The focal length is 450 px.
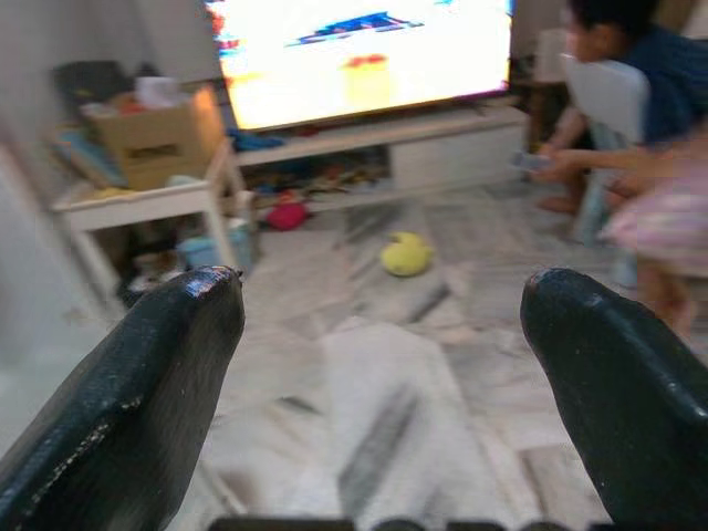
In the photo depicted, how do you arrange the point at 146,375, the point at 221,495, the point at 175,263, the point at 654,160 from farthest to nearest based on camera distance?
the point at 175,263
the point at 654,160
the point at 221,495
the point at 146,375

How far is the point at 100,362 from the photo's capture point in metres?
0.063

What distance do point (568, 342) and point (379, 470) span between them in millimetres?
959

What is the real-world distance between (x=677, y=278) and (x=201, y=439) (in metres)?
1.345

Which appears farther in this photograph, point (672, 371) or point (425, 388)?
point (425, 388)

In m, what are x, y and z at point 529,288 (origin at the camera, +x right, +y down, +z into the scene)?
(0.039, 0.005, 0.102)

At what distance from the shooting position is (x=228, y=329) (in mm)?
94

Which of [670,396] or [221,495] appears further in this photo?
[221,495]

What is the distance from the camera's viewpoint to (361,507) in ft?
2.923

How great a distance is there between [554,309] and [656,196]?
1.076 meters

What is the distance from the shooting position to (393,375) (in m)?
1.152

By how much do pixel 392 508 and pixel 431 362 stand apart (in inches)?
15.27

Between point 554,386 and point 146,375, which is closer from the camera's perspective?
point 146,375

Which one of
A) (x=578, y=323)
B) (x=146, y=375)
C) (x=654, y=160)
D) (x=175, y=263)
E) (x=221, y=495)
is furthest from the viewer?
(x=175, y=263)

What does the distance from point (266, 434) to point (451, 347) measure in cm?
52.1

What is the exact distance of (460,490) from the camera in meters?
0.893

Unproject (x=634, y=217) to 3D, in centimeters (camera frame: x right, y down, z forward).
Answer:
(61.0, -10.3, 97.5)

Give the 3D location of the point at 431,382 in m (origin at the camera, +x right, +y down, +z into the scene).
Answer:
(0.190, 0.292, 1.116)

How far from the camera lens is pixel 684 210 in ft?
2.980

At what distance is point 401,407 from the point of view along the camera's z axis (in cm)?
106.9

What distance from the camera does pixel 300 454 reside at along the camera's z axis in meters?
1.001

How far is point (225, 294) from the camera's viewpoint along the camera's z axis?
91mm

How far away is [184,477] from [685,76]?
4.216 feet
